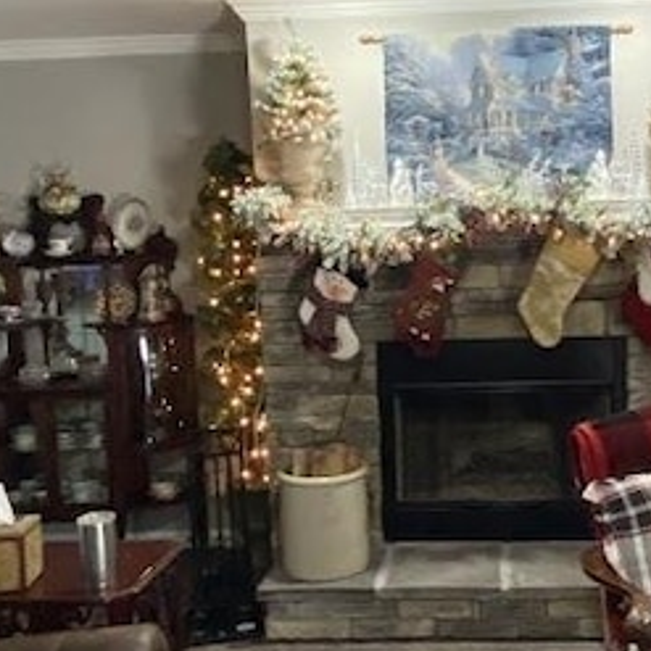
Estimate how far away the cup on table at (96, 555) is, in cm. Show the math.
Edges: (94, 510), (101, 589)
Real size ~ 23.5 cm
Size in the image = sqrt((101 - 94)**2 + (589 - 510)**2) = 79 px
Focal length ~ 1060 px
Distance = focal length * real size / size in the image = 1060 * 23.5 / 79 = 315.3 cm
